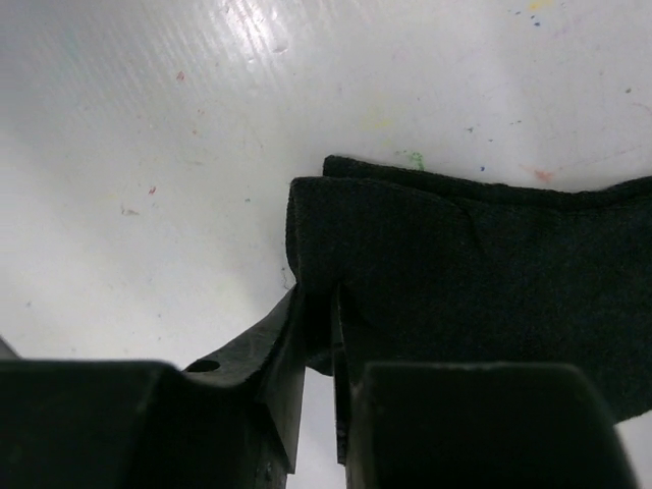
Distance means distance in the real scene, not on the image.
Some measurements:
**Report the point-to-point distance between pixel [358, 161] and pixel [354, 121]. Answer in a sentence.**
The distance is about 1.2cm.

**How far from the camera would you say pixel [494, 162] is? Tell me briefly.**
Roughly 12.2cm from the viewpoint.

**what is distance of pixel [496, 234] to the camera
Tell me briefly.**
Looks like 12.5cm.

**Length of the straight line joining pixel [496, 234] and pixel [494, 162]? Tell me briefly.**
~2.2cm

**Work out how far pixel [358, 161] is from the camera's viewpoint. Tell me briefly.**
12.7cm or so.

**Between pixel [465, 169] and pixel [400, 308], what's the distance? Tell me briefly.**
Approximately 5.1cm.

